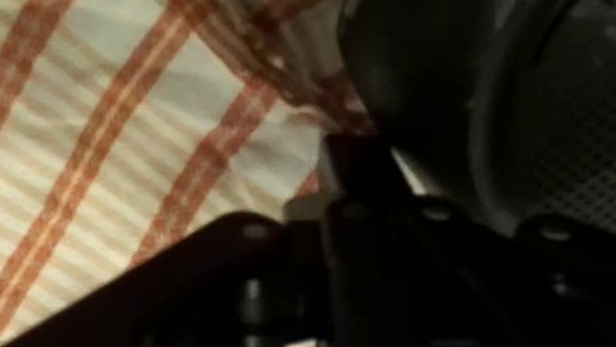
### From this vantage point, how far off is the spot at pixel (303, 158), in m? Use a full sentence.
The estimated depth of the spot at pixel (303, 158) from the camera is 0.180 m.

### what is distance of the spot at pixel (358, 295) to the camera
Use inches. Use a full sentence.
The spot at pixel (358, 295) is at a depth of 3.9 in.

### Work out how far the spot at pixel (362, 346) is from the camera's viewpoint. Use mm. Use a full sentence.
The spot at pixel (362, 346) sits 90 mm from the camera.

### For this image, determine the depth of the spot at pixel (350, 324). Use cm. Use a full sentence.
From the lens, the spot at pixel (350, 324) is about 9.5 cm away.

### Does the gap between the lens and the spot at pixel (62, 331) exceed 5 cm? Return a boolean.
true

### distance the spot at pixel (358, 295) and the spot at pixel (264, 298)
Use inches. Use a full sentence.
The spot at pixel (264, 298) lies at a distance from the spot at pixel (358, 295) of about 1.1 in.

